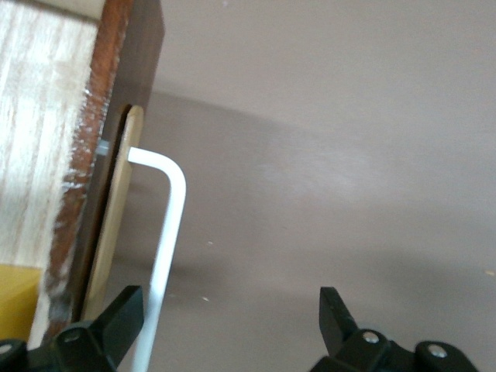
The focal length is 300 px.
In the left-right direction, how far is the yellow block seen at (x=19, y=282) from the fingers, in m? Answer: Close to 0.106 m left.
